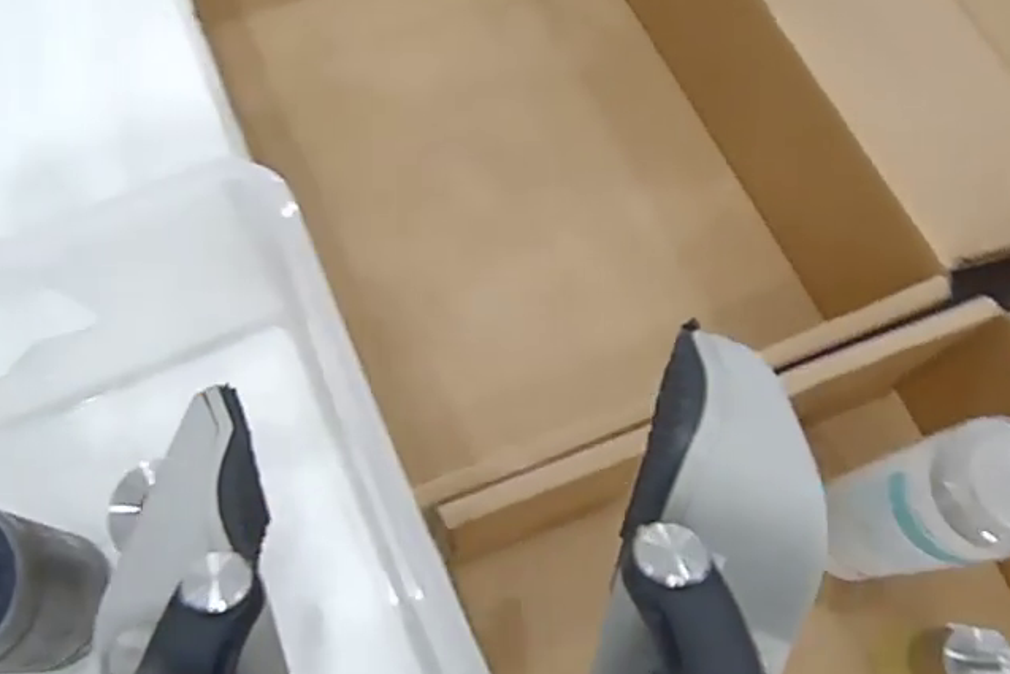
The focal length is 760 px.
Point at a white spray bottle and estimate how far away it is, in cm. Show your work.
Location: (987, 490)
Endpoints: (982, 417), (1003, 559)
Span in the image = sqrt((1003 - 982)^2 + (559 - 417)^2) = 144 px
Real span: about 3.9 cm
Distance from the camera = focal length * real span / span in the image = 760 * 3.9 / 144 = 20.6 cm
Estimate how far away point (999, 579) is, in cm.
29.0
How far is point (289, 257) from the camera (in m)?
0.227
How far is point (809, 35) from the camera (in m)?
0.298
